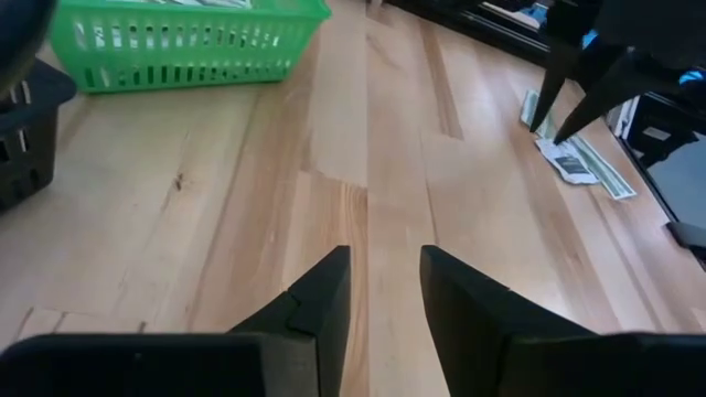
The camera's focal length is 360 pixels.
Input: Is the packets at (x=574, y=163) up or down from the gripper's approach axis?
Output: down
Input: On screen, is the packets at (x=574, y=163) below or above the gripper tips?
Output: above
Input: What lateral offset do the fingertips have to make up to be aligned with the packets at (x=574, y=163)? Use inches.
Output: 7.8 in to the right
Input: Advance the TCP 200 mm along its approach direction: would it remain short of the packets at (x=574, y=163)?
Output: yes
